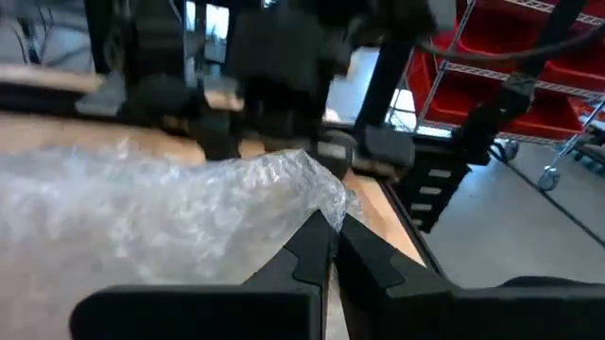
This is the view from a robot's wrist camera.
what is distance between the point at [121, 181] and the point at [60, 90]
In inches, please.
Roughly 17.0 inches
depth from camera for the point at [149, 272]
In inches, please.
Roughly 6.2 inches
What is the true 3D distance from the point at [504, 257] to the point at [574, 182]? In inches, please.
Roughly 60.8 inches
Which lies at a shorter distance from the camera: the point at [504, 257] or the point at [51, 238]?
The point at [51, 238]
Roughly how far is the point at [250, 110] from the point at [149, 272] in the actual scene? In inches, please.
Roughly 4.3 inches
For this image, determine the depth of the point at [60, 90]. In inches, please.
Roughly 18.8 inches
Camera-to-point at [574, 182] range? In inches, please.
Roughly 99.1 inches
